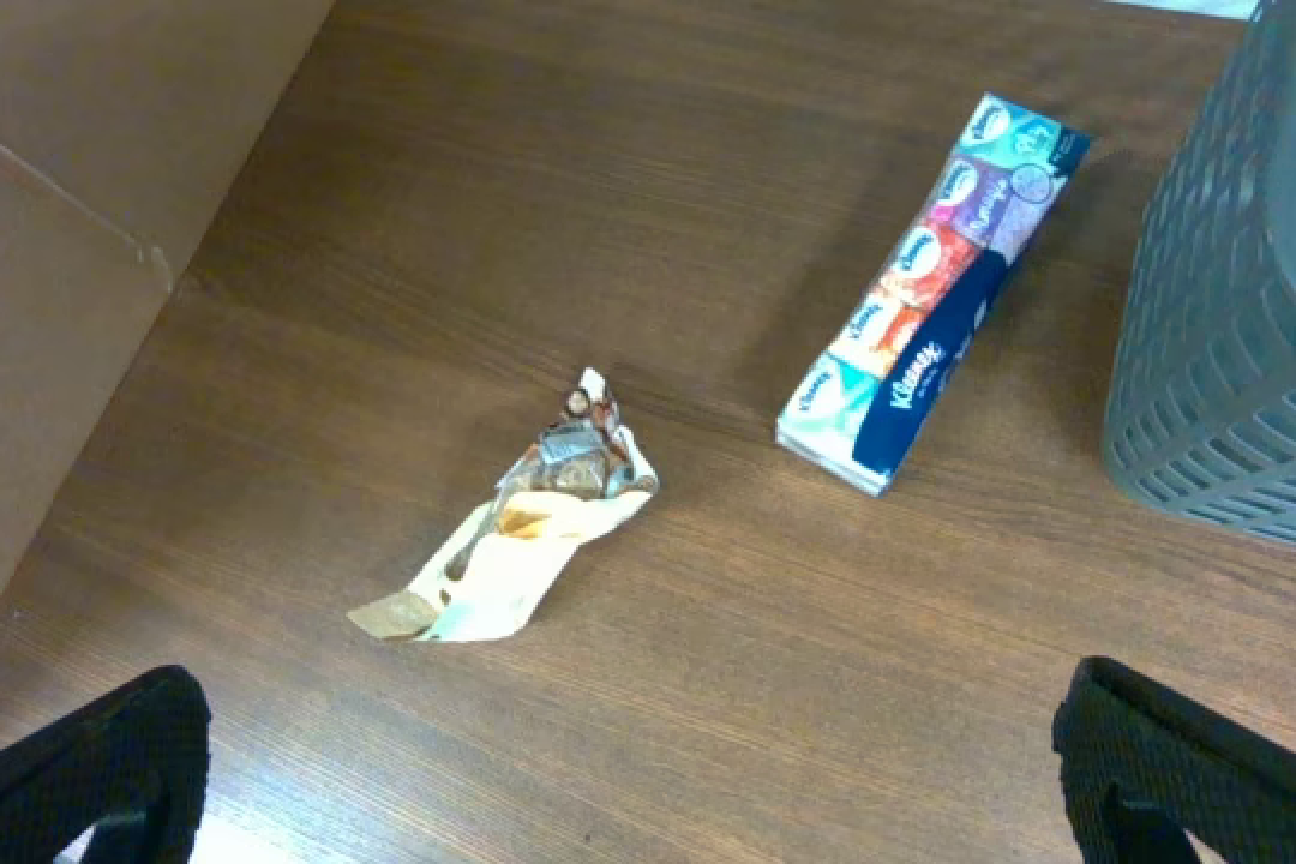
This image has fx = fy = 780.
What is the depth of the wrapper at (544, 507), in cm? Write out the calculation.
Physical size ≈ 17.2 cm
Endpoints: (415, 640), (625, 426)
Size in pixels = √((625 - 415)² + (640 - 426)²) = 300 px
Distance from the camera = focal length × physical size / size in pixels = 780 × 17.2 / 300 = 44.7 cm
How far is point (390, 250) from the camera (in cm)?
60.3
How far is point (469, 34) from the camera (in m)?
0.663
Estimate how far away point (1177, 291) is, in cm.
35.5
